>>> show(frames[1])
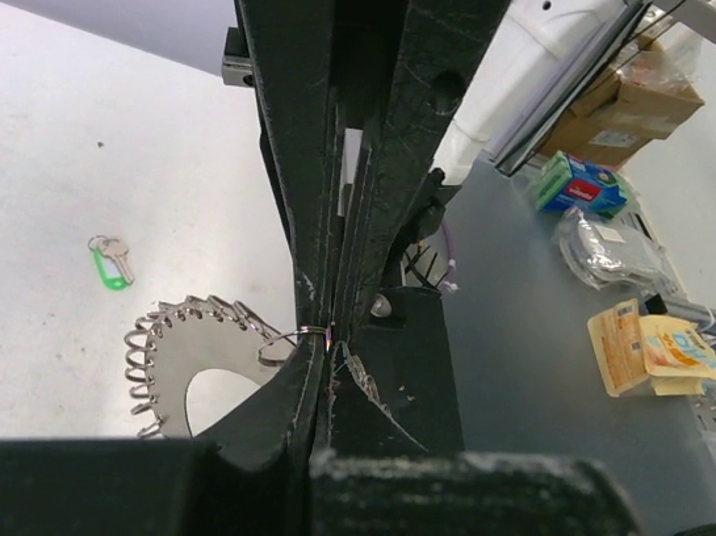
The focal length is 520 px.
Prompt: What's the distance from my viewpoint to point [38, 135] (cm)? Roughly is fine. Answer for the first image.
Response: 51cm

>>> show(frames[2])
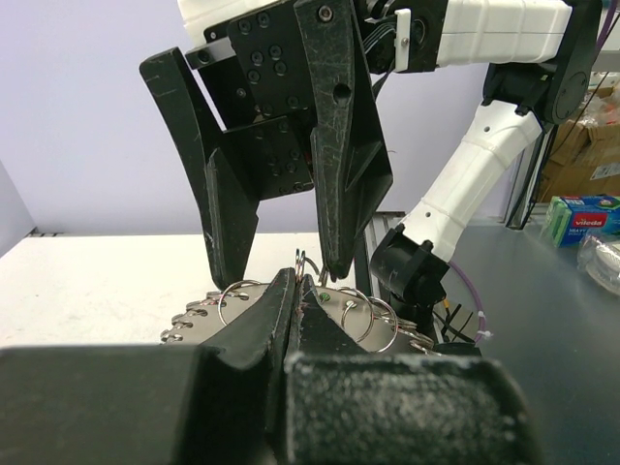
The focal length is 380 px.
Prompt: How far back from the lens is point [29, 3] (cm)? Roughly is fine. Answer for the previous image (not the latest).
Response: 66cm

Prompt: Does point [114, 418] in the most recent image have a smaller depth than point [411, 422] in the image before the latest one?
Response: yes

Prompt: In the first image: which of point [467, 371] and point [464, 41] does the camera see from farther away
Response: point [467, 371]

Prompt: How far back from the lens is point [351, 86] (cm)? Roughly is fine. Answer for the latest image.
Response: 16cm

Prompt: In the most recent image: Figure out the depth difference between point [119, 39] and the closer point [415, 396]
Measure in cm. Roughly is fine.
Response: 60cm

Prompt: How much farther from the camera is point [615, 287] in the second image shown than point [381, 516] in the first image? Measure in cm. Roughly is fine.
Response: 54cm

